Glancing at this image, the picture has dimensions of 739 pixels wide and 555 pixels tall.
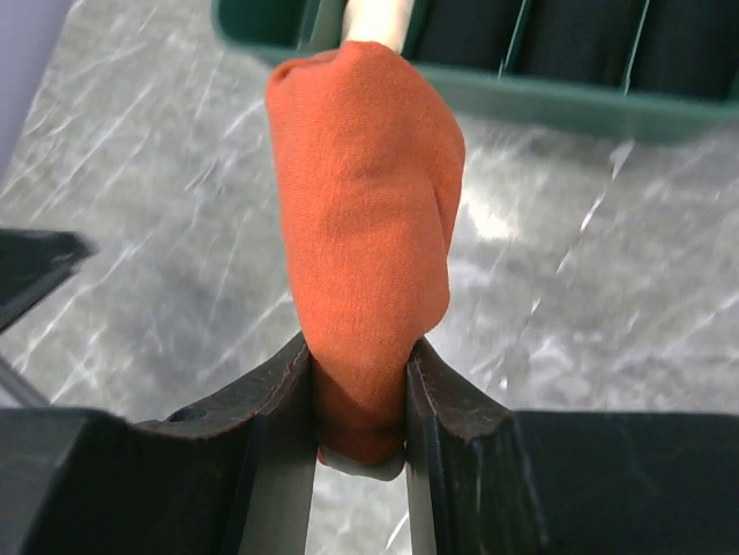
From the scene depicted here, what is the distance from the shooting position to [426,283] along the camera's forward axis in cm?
11.4

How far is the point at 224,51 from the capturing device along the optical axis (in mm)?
375

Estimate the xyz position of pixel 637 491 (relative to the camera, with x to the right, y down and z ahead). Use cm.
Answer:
(1.7, 1.4, 3.0)

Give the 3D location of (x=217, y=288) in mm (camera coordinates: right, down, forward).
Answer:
(-132, 11, 373)

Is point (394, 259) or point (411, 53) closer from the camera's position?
point (394, 259)

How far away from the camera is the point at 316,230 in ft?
0.34

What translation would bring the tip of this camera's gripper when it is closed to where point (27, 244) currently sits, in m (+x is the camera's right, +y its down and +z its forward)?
(-0.156, -0.032, 0.056)

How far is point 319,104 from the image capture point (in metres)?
0.10

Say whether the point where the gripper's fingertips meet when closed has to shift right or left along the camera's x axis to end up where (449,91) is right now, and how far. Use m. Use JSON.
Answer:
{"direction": "right", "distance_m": 0.046}

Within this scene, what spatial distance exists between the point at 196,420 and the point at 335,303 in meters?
0.05

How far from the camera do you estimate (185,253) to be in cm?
38.4

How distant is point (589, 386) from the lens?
28.4cm

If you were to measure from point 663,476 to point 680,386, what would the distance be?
0.959ft

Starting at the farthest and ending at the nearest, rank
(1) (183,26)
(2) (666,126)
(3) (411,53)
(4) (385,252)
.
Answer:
(1) (183,26) → (3) (411,53) → (2) (666,126) → (4) (385,252)

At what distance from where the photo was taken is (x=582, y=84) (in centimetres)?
23.3

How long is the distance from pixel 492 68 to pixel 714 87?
4.25 inches

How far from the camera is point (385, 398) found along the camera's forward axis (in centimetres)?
11.2

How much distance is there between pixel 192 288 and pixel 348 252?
314 millimetres

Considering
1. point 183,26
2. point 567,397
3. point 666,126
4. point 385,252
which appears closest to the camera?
point 385,252

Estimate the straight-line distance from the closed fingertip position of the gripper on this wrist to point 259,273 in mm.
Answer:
230

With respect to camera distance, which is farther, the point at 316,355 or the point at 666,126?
the point at 666,126

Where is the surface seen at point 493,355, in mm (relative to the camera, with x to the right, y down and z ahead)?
(77, 54, 303)

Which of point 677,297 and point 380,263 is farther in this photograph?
point 677,297

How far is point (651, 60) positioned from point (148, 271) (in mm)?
394

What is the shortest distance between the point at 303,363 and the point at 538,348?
0.23 meters

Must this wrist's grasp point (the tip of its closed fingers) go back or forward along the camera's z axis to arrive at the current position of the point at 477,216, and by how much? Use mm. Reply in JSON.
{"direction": "forward", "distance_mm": 158}

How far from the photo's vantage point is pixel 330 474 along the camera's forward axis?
33.9 centimetres
